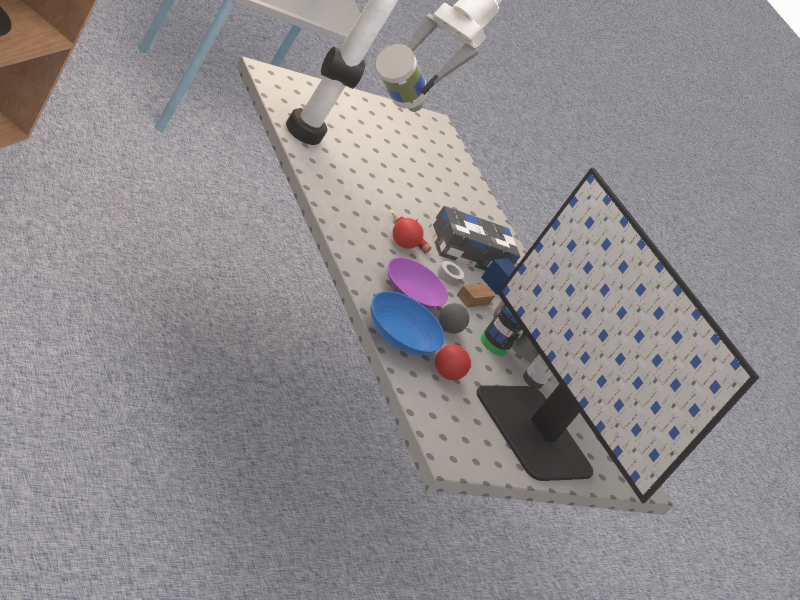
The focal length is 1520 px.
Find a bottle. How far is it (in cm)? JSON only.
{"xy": [402, 76], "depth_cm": 260.1}
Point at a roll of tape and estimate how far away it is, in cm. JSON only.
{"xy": [450, 273], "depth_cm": 297.6}
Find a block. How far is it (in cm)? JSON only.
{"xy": [475, 295], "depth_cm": 294.8}
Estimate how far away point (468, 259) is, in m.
3.068
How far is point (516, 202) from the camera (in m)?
4.877
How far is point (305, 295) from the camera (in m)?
3.836
